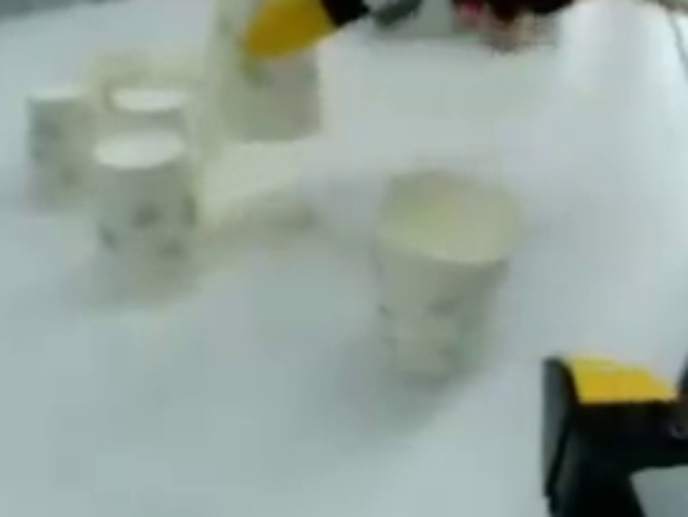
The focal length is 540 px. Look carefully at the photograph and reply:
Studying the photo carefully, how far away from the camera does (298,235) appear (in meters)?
0.35

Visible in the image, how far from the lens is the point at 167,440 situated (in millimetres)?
219

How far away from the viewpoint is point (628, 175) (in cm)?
45.8

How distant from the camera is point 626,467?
7.9cm

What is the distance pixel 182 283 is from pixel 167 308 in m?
0.02

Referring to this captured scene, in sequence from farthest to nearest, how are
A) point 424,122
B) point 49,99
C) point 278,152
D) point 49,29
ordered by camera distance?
point 49,29
point 424,122
point 278,152
point 49,99

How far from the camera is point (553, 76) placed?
69.7cm

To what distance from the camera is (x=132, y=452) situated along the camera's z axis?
0.21 metres

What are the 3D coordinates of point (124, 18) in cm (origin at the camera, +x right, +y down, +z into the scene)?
(-39.5, -43.4, 85.2)

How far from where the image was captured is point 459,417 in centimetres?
24.6

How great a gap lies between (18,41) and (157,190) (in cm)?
72.4

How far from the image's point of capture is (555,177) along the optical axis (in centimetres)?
44.7

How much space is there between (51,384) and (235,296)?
0.11 m

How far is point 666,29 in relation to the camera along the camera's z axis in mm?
1191

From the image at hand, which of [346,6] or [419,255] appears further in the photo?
[346,6]

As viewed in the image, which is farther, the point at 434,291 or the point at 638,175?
the point at 638,175

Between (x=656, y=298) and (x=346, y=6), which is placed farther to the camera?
(x=656, y=298)

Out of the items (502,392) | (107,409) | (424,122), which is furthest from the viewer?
(424,122)

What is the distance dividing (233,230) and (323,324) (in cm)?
10.3

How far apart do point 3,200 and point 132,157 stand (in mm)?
180

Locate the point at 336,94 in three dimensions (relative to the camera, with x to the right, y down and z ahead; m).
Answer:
(-0.006, -0.179, 0.574)

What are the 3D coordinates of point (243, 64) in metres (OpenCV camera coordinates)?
(-0.052, -0.102, 0.268)

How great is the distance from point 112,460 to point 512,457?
0.17 metres
